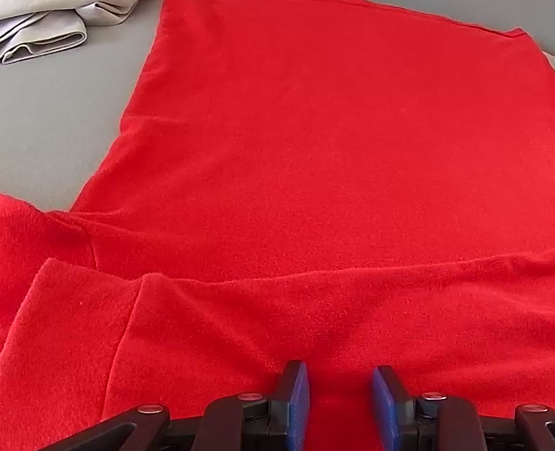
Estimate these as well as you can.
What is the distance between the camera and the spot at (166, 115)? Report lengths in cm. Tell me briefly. Along the camera's viewing axis, the spot at (166, 115) is 27.4 centimetres out.
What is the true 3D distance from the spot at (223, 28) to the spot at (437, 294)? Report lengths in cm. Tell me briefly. The distance separating the spot at (223, 28) and the spot at (437, 294) is roughly 29.9 centimetres.
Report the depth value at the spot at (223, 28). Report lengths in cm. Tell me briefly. Relative to the camera, the spot at (223, 28) sits at a depth of 37.0 centimetres.
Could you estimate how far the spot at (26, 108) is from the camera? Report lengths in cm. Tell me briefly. The estimated depth of the spot at (26, 108) from the camera is 27.8 centimetres.
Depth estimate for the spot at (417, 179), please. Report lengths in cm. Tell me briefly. Measured from the camera, the spot at (417, 179) is 25.1 centimetres away.
